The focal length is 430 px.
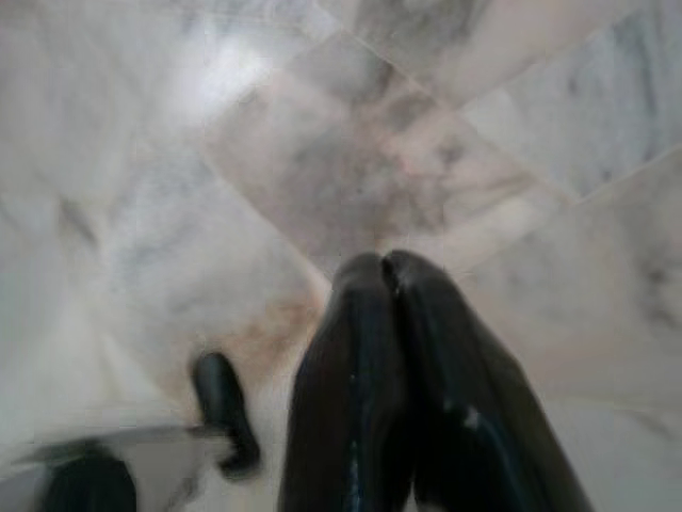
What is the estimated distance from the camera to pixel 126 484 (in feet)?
1.10

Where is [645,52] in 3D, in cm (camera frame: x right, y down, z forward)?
(43.8, -29.5, 62.2)

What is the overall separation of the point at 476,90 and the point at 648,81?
237 mm

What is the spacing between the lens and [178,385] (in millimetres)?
682

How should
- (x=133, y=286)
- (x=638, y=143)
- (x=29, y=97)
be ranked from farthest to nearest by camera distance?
1. (x=29, y=97)
2. (x=133, y=286)
3. (x=638, y=143)

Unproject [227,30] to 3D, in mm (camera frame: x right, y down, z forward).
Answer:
(-194, -387, 736)

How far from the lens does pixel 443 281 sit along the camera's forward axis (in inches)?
2.99

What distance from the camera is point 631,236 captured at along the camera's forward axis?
0.60 metres

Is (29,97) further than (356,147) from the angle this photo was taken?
Yes

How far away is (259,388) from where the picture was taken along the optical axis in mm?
659

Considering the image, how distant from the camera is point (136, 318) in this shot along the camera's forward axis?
70.7 cm

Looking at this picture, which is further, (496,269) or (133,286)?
(133,286)

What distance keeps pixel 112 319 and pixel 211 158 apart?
0.31 metres

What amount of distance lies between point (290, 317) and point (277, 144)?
27.6cm

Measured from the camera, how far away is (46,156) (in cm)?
79.6

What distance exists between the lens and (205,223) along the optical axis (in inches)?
27.67

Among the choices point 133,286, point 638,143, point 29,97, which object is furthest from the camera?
point 29,97

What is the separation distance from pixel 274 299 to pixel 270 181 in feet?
0.61

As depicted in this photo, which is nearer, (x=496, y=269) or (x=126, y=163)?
(x=496, y=269)

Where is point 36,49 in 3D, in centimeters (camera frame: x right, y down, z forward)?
(-59.8, -40.8, 84.8)

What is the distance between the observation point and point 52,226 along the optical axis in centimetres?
76.6

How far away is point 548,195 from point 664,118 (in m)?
0.19

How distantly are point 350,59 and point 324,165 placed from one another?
0.18m
